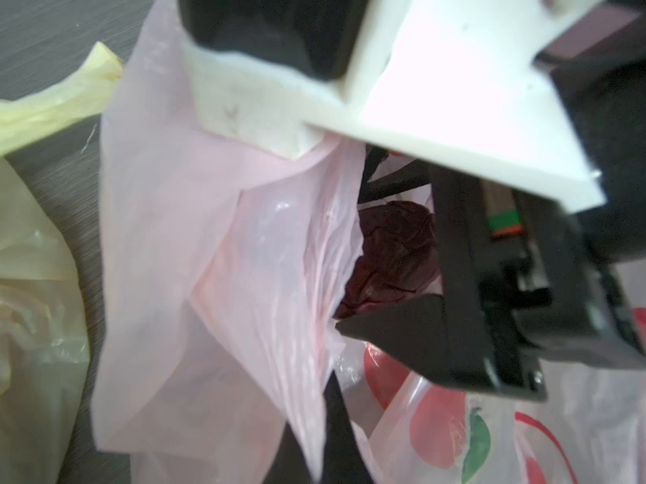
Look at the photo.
Operator: What is the depth value of the surface at column 296, row 386?
Robot: roughly 7.5 cm
Operator: What distance separates the surface at column 469, row 234 from the camera?
Robot: roughly 6.7 cm
Operator: Please report how much more distance separates the camera from the surface at column 58, row 409 than from the surface at column 470, row 384.
Robot: roughly 7.9 cm
Operator: Estimate depth: the surface at column 609, row 217.
Robot: roughly 6.0 cm
Operator: Guess how far the surface at column 63, row 319 is from the lens.
Robot: roughly 14.6 cm
Operator: From the camera, how far is the surface at column 10, row 234?
Robot: roughly 12.7 cm
Operator: Tell me the distance between the surface at column 296, row 386 and the surface at column 609, row 217.
Robot: roughly 8.1 cm
